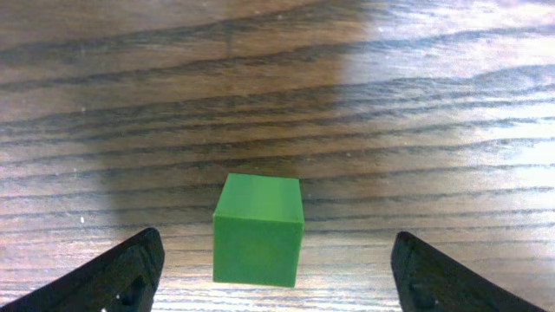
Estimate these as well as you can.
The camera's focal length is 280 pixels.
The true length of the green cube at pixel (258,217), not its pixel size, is 3.4 centimeters.
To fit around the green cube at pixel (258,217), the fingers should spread 2.4 centimeters.
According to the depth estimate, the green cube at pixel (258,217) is 7.7 centimeters from the camera.
